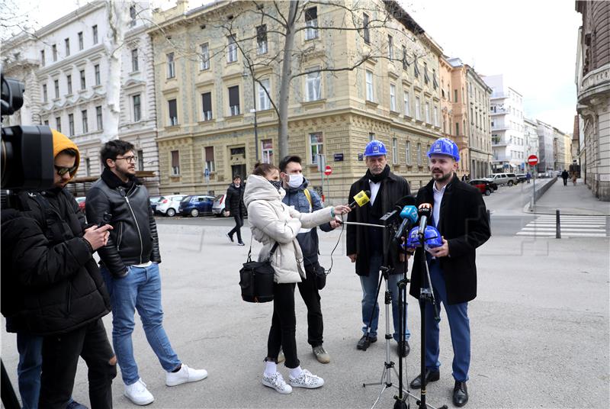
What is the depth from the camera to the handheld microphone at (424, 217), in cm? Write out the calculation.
Opposite edges: (423, 203), (423, 235)
Real size across the line of sight ~ 21.5 cm
Size in the image = 235 - 203 = 32 px
Focal length ~ 420 px
Depth = focal length * real size / size in the image = 420 * 21.5 / 32 = 282.2 cm
